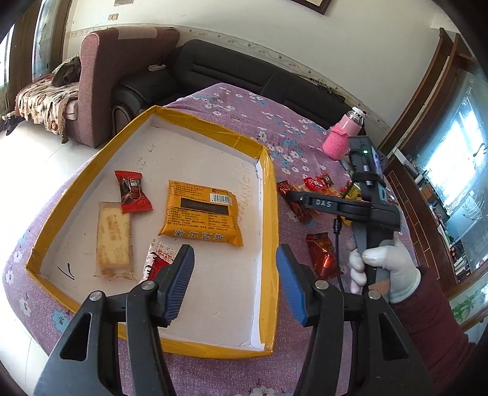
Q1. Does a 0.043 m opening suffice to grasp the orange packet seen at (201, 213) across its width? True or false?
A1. false

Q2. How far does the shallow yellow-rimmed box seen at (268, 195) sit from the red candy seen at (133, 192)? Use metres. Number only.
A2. 0.182

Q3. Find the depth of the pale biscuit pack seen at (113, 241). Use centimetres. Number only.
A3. 15.6

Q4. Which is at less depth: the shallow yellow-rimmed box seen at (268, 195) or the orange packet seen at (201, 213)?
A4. orange packet

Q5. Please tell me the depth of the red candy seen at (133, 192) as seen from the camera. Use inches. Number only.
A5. 7.6

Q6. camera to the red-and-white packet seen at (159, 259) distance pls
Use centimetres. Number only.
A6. 16.7

